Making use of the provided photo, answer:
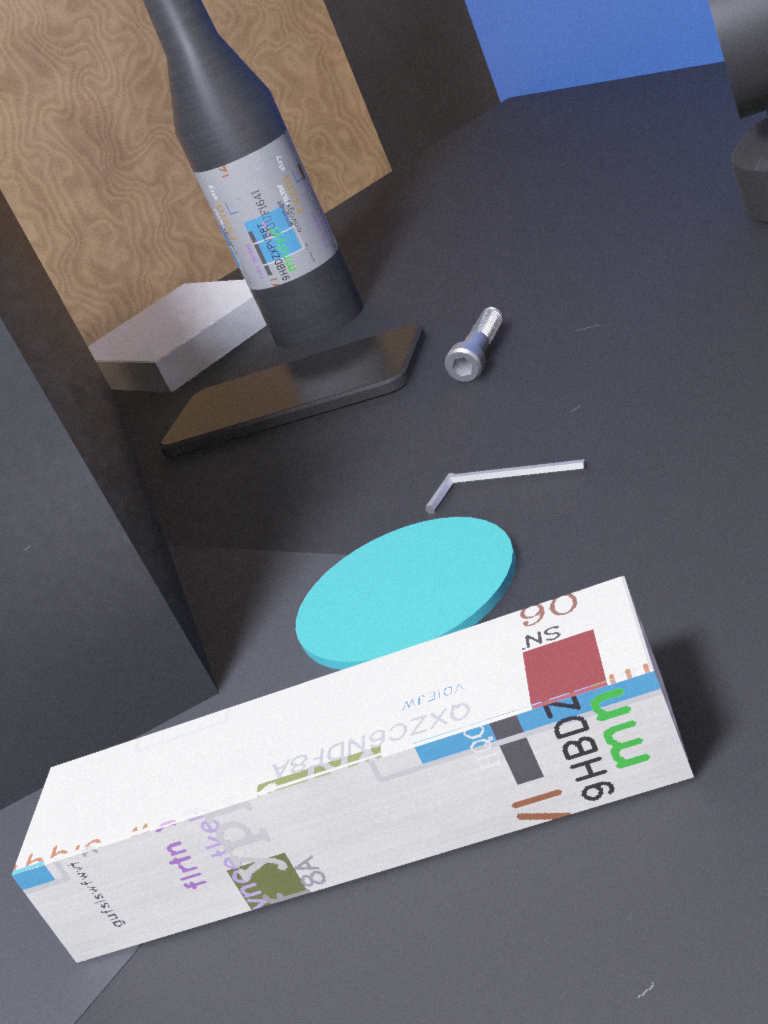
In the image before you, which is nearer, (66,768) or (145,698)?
(66,768)

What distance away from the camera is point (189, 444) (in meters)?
0.67

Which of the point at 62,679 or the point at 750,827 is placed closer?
the point at 750,827

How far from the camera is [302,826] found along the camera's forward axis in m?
0.33

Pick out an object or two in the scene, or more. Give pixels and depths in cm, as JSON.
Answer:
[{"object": "bolt", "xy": [474, 348], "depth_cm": 59.8}, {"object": "phone", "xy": [296, 391], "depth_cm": 66.6}]

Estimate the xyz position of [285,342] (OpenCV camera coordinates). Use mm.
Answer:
(-60, -103, 759)

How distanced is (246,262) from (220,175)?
5.4 centimetres

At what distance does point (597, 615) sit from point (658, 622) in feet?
0.19

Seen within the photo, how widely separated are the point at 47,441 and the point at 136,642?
0.261ft

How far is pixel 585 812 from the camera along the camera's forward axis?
0.33 meters

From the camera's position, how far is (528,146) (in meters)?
0.94

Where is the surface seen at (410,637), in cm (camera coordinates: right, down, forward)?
(0.9, 4.3, 42.8)

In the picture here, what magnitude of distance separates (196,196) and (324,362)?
58.4cm

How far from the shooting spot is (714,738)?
1.101 feet

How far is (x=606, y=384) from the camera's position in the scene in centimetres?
54.4

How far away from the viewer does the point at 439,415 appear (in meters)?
0.59

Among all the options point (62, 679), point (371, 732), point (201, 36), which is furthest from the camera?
point (201, 36)

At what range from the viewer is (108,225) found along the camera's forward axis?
3.800 ft
